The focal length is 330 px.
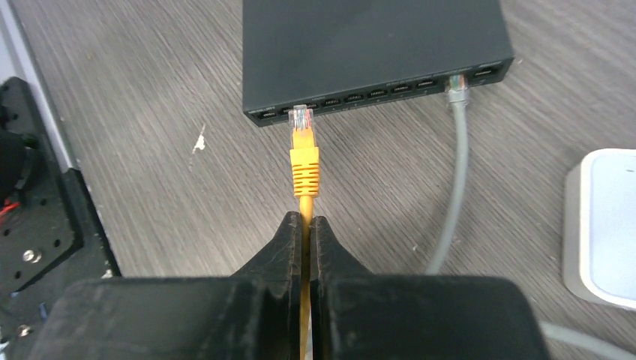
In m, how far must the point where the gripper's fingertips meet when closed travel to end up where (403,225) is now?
0.066

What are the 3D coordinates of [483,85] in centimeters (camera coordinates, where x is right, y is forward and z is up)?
(10.2, 19.4, 6.0)

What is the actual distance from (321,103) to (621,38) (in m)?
0.172

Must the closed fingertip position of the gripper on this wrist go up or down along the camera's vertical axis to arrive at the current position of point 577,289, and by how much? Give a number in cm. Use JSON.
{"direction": "down", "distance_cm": 3.1}

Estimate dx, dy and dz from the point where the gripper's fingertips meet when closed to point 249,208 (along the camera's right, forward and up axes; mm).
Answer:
(-40, 67, 2)

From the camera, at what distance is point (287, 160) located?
0.713 ft

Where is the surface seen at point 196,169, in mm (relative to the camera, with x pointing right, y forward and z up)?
(-85, 235, 10)

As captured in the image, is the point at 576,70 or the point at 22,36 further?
the point at 22,36

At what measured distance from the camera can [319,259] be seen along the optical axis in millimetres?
91

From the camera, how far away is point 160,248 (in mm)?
227

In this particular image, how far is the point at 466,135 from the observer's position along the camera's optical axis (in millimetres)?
185

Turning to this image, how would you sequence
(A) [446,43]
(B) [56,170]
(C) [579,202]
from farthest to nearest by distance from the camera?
(B) [56,170], (A) [446,43], (C) [579,202]

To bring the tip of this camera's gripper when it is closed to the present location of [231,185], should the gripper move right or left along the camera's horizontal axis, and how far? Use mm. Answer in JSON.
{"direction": "left", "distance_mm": 54}

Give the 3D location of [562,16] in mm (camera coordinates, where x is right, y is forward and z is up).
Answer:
(148, 192, 101)

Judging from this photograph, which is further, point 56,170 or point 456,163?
point 56,170

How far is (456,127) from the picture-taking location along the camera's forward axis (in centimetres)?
18.7

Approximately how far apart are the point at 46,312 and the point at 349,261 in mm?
260

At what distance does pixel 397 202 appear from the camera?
0.626 ft

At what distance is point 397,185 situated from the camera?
0.635 feet

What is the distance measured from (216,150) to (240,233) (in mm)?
65

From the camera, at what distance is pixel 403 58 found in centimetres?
18.6

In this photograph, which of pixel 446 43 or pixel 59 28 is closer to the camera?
pixel 446 43

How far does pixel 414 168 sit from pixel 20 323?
0.988 feet

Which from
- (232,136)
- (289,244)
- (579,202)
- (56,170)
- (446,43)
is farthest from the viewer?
(56,170)

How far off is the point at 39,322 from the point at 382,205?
0.846 ft

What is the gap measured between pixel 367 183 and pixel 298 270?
12.0cm

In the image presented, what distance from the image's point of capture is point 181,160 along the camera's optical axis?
241 mm
